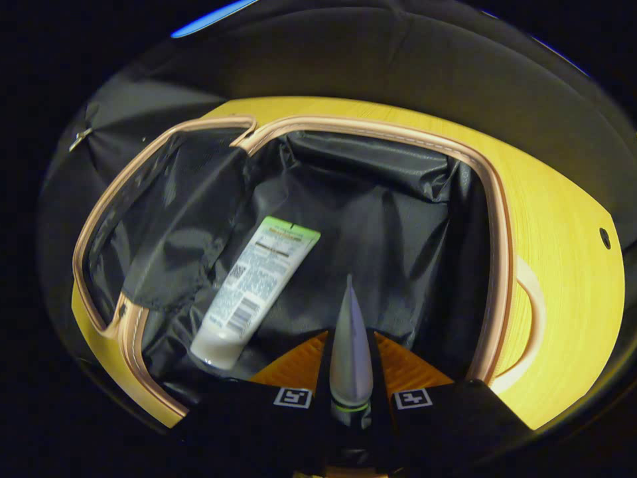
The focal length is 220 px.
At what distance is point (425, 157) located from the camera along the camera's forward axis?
0.165 metres

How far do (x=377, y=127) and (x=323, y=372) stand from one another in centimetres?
21.6

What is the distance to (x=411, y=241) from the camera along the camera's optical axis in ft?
0.571

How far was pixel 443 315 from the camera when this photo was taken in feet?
0.399

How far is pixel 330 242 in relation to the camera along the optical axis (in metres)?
0.186

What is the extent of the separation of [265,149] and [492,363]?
268 millimetres

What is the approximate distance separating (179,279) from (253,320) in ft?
0.245

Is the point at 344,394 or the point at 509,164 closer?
the point at 344,394

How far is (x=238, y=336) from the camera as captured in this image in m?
0.140

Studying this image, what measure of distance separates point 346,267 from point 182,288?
0.145m

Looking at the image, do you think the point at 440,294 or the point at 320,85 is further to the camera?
the point at 320,85

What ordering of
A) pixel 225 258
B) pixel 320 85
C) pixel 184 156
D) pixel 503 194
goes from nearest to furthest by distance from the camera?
pixel 503 194
pixel 225 258
pixel 184 156
pixel 320 85

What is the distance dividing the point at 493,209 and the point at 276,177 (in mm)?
213

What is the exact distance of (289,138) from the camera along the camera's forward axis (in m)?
0.204

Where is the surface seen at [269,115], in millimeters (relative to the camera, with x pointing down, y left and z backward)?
(-270, 106, -341)

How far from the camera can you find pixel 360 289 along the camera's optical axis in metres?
0.161

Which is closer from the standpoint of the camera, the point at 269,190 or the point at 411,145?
the point at 411,145

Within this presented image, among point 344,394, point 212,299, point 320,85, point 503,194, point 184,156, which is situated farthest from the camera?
point 320,85

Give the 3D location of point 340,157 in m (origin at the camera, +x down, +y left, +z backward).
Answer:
(-0.093, -0.020, -0.196)

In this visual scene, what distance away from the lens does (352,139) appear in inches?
7.25

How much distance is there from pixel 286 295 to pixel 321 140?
0.555 ft

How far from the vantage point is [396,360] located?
89mm

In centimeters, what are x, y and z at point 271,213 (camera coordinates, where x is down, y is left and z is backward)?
(-2.9, 4.9, -21.2)
